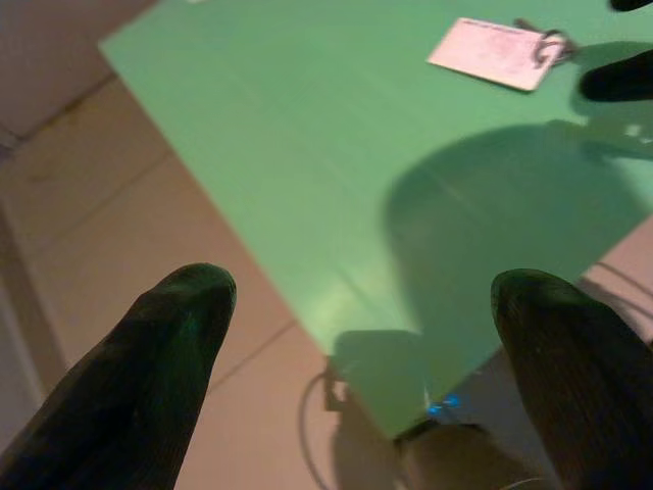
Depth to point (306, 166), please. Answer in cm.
~30.4 cm
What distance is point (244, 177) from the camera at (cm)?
~31.3 cm
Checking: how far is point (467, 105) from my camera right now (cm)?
~29.4 cm
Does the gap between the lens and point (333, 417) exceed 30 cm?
Yes
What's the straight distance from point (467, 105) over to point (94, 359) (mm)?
~291 mm
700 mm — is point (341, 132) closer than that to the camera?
Yes
